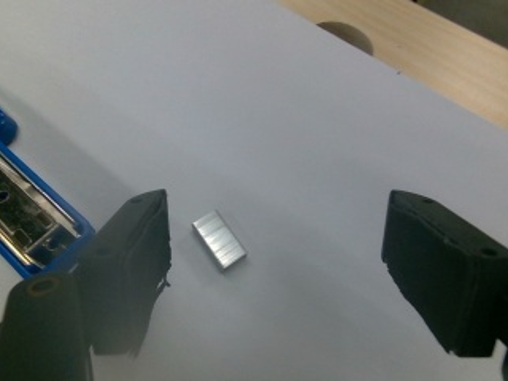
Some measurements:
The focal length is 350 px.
* **the staples length estimate:** 25 millimeters
* **width across the staples:** 12 millimeters
* **estimated depth of the staples:** 149 millimeters
